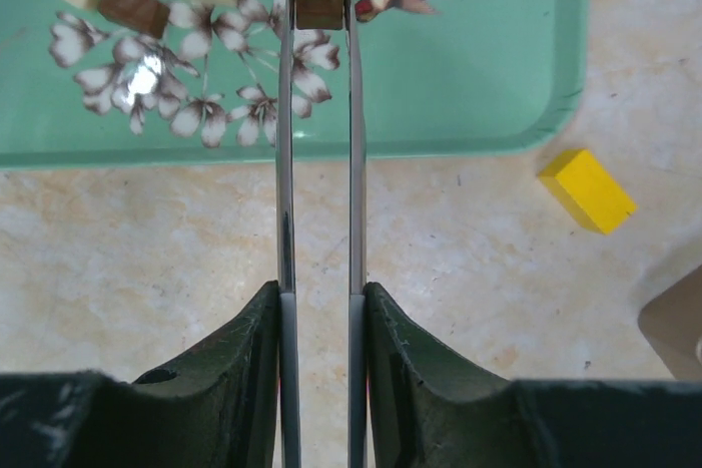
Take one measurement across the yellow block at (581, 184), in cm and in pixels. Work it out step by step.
Physical size: about 5.5 cm
Edges: (557, 157), (618, 225)
Size in the image = sqrt((618 - 557)^2 + (225 - 157)^2) = 91 px
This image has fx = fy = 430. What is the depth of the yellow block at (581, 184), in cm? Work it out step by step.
Depth = focal length * physical size / size in the image = 430 * 5.5 / 91 = 26.0 cm
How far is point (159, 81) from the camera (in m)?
0.269
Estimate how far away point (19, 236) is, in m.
0.287
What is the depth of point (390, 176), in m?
0.281
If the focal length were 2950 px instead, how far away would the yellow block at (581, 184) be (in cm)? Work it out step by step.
Depth = focal length * physical size / size in the image = 2950 * 5.5 / 91 = 178.3 cm
